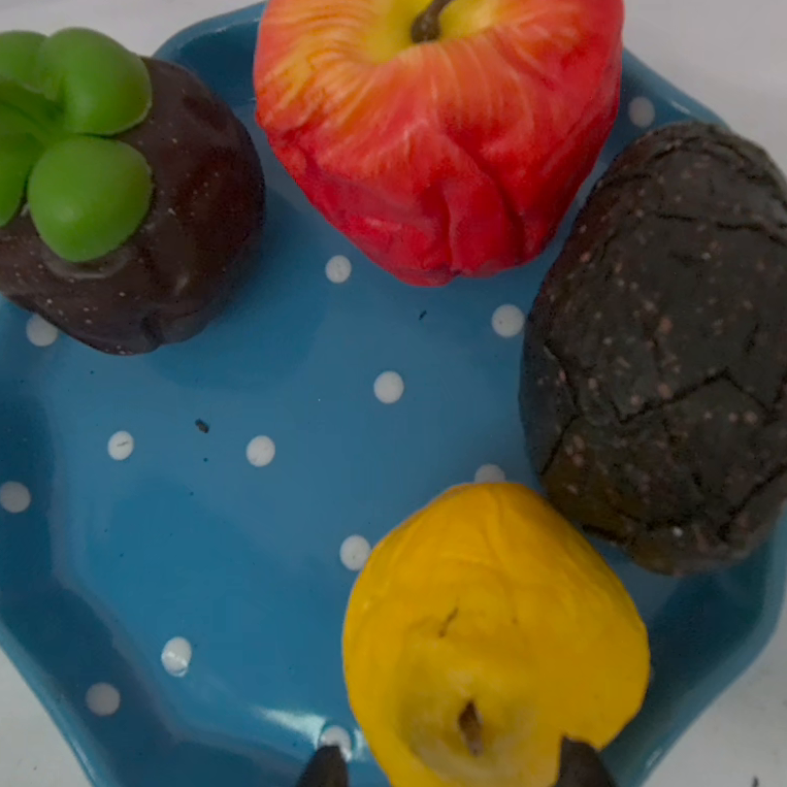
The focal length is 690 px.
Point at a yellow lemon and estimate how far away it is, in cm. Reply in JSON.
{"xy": [497, 655], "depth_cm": 10.5}
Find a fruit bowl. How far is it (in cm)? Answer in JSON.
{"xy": [188, 484], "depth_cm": 17.2}
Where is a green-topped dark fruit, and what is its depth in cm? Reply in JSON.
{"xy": [92, 153], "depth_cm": 12.6}
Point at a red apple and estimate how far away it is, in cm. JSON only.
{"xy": [443, 24], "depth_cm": 11.4}
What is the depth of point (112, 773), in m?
0.15
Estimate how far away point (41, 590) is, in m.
0.16
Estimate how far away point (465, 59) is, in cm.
11.0
